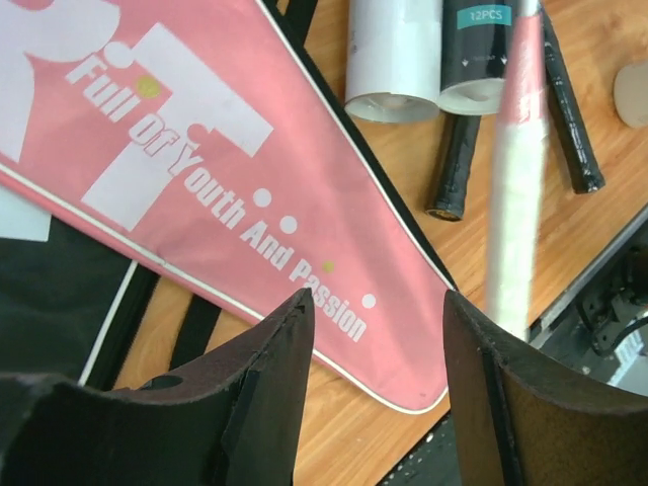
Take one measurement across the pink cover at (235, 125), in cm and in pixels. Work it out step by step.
Actual size ~ 16.0 cm
Endpoints: (154, 268), (285, 39)
Size in the image = sqrt((285 - 154)**2 + (268 - 39)**2) = 264 px
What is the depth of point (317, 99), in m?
0.287
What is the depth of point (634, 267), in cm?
46.4
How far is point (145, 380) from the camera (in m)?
0.254
